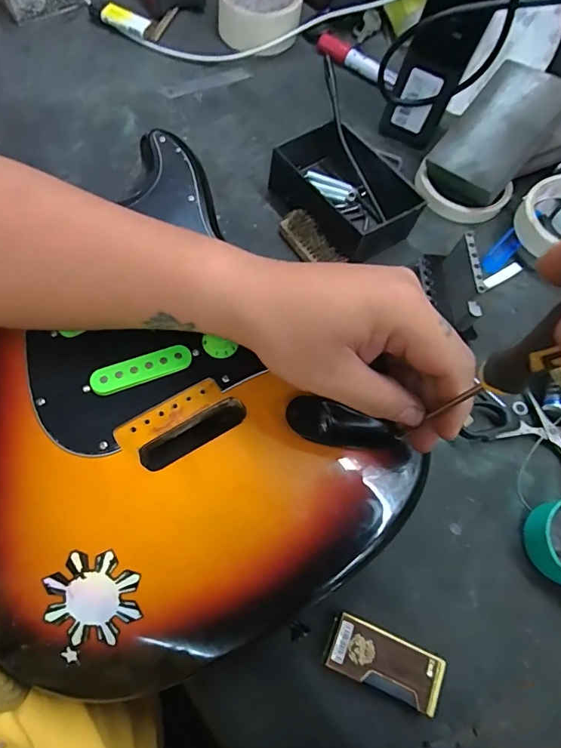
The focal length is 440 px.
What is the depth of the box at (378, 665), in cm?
27.8
